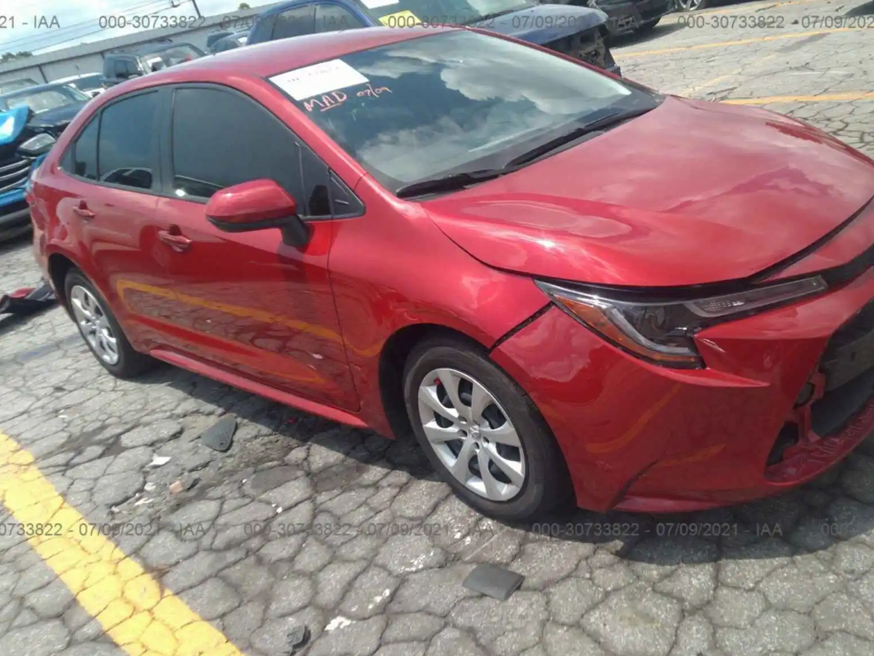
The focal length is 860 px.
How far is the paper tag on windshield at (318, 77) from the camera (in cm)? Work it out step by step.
Edge pixels: (269, 79), (368, 82)
Physical size ≈ 39.6 cm
Apparent size = sqrt((368 - 269)^2 + (82 - 79)^2) = 99 px
Depth = focal length * physical size / apparent size = 860 * 39.6 / 99 = 344.0 cm
